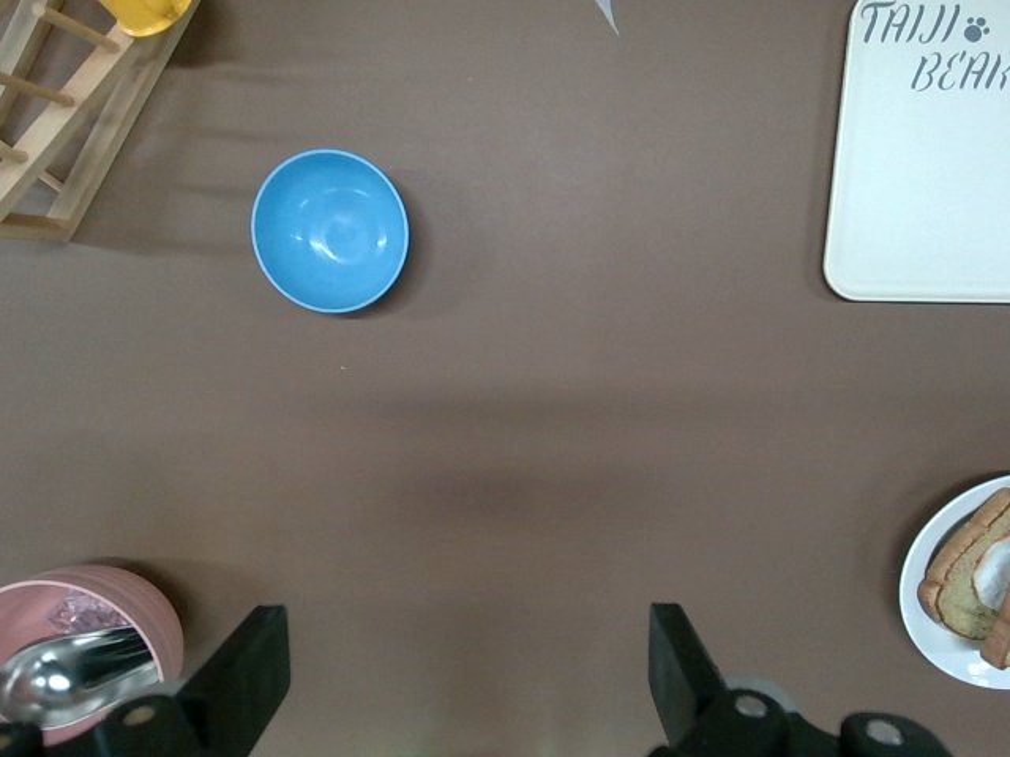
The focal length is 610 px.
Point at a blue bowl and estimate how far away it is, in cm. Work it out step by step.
Location: (332, 232)
Edge pixels: (329, 150), (329, 313)
Size in pixels = 313 - 150 = 163 px
Physical size ≈ 13.6 cm
Depth = focal length * physical size / size in pixels = 610 * 13.6 / 163 = 50.9 cm
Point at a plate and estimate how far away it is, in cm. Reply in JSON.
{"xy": [952, 653], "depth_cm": 59.3}
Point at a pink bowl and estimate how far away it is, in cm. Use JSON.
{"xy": [29, 600], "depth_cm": 59.9}
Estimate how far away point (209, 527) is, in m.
0.627
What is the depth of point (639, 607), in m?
0.622
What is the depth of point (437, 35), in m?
0.528
